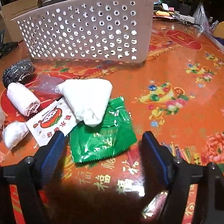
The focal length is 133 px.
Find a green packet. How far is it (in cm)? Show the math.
Pixel: (102, 133)
Edge pixels: (69, 139), (131, 122)
Apparent size = √((131 − 69)² + (139 − 122)²) = 64 px
Actual size ≈ 6.4 cm
Distance from the camera = focal length × actual size ÷ apparent size = 133 × 6.4 ÷ 64 = 13.3 cm
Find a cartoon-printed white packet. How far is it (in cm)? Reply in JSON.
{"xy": [53, 122], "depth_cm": 14.0}
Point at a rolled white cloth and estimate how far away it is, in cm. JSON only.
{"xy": [24, 98], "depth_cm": 15.3}
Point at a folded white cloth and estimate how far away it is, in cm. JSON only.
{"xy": [87, 96], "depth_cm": 13.7}
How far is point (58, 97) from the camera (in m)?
0.182
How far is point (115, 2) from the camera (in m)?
0.144
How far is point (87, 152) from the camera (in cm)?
11.1
